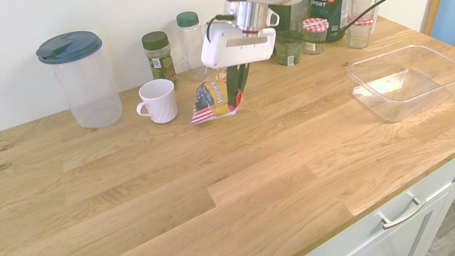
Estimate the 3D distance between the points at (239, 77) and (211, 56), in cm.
10.6
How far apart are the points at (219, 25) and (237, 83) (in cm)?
13.8
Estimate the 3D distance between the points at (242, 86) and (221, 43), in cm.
13.5
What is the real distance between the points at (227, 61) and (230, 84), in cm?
7.4
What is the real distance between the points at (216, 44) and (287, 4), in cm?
14.6
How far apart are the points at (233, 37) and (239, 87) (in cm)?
12.2
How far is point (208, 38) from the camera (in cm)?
59.2
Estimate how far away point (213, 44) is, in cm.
59.4
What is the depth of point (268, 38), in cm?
71.6
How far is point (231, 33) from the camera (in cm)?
61.7
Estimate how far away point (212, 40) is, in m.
0.597
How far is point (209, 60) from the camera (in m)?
0.602
